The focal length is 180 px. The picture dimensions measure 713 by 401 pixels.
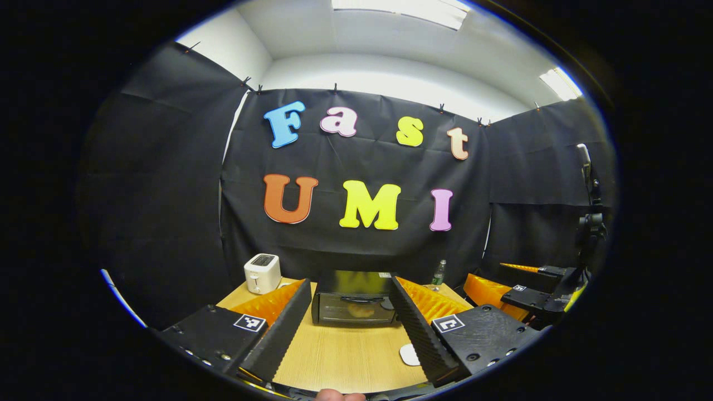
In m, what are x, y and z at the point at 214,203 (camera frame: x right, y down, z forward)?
(-0.704, -0.008, 0.688)

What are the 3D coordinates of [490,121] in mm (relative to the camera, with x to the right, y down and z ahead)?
(1158, -816, 1024)

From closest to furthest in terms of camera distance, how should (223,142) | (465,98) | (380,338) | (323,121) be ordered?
(380,338)
(223,142)
(323,121)
(465,98)

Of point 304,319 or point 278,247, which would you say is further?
point 278,247

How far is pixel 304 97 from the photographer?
88.7cm

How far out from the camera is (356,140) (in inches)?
37.33

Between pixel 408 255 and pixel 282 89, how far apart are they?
1.42 meters

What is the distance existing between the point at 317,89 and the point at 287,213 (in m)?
0.90

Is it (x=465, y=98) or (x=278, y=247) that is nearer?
(x=278, y=247)

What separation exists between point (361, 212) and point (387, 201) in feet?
0.54

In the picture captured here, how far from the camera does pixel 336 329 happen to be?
453 millimetres

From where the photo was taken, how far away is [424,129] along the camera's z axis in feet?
3.36

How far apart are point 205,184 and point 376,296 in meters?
0.89

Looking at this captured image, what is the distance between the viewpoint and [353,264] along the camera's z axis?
2.993 feet

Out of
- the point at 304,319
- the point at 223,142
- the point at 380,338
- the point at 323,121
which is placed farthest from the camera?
the point at 323,121

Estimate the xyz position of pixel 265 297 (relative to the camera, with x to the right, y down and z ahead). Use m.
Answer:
(-0.062, 0.073, 0.097)

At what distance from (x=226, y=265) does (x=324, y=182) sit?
782 millimetres

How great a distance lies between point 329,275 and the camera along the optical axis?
0.58 meters

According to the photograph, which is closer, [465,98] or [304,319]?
[304,319]

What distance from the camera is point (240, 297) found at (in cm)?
50.6

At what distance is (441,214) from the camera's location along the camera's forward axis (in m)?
0.95

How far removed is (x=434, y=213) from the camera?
3.123 feet

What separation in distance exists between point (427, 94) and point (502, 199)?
1.03 metres
